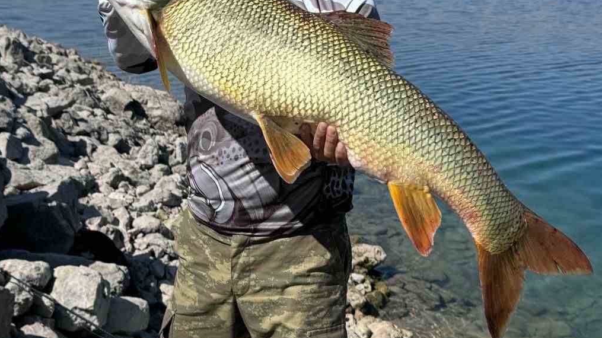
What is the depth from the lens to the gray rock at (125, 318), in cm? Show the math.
Opposite edges: (107, 316), (150, 316)
True span across the line of sight ~ 28.7 cm
Span in the image = 150 - 107 = 43 px
Focal length ~ 750 px
Depth = focal length * true span / span in the image = 750 * 28.7 / 43 = 500.6 cm
